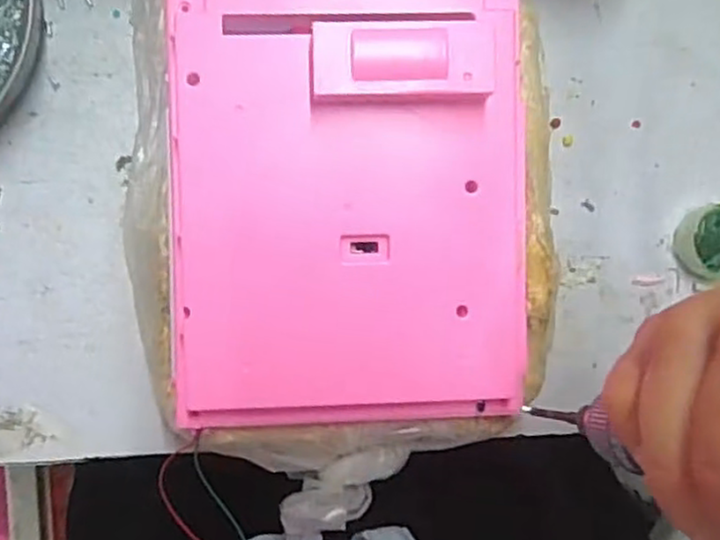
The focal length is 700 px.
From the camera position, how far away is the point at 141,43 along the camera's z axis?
0.859ft

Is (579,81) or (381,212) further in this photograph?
(579,81)

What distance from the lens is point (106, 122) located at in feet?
0.971

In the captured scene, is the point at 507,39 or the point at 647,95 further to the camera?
the point at 647,95

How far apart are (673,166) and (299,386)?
0.653ft

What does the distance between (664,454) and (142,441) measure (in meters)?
0.227

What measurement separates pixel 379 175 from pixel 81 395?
0.538 feet

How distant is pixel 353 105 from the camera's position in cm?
24.3

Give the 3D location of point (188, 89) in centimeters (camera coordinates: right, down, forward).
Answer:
(-6.0, -6.3, 24.1)

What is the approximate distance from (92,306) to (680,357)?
240 mm

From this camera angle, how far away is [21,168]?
0.294m

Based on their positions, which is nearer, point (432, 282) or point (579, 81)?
point (432, 282)

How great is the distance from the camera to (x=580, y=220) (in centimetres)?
31.5

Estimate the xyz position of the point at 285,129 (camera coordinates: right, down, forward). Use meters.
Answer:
(-0.026, -0.049, 0.243)

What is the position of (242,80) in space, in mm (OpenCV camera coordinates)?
(-41, -66, 242)

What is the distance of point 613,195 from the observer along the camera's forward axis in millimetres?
316

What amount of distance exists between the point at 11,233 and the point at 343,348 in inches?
6.09

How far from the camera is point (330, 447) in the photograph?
0.906 ft

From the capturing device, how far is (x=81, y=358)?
0.302 metres

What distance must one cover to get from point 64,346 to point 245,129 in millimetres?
133

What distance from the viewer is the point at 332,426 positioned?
10.72 inches
